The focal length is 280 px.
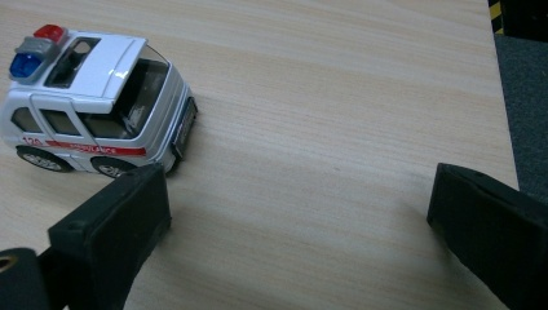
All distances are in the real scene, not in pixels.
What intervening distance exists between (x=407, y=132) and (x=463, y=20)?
3.40 inches

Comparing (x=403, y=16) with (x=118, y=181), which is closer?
(x=118, y=181)

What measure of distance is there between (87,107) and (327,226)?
0.08 metres

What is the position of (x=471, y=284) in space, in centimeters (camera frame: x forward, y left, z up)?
(8.8, -6.2, -4.1)

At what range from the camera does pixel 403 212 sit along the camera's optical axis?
99 mm

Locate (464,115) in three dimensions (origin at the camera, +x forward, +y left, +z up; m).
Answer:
(0.119, -0.082, 0.017)

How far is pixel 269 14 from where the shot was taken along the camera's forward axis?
0.15 meters

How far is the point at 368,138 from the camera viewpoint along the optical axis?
0.374ft

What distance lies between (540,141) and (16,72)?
40.93 inches

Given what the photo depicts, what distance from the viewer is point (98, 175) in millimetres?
107

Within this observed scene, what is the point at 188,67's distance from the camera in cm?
13.3

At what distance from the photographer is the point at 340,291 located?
0.09 m

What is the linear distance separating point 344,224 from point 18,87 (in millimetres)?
107

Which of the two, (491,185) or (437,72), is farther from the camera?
(437,72)

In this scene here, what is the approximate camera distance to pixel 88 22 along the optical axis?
15.0 cm

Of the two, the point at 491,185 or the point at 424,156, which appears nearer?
the point at 491,185

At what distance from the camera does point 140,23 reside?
0.491 feet

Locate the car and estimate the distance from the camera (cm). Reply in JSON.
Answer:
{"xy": [91, 122], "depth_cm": 8.0}
